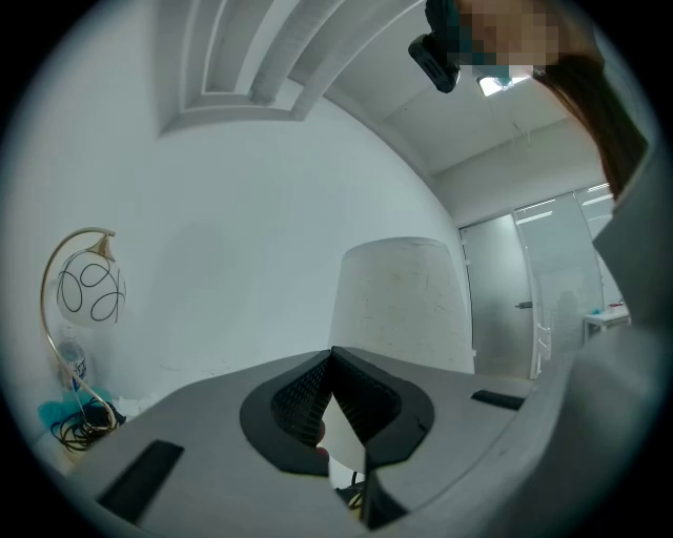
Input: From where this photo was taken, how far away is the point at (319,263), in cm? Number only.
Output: 55.6
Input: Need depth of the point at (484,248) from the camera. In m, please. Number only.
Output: 1.950
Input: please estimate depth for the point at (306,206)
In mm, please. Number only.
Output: 563
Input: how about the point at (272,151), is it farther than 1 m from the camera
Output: no
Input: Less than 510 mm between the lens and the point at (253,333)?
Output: yes
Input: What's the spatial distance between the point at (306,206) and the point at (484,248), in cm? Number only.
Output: 278.5
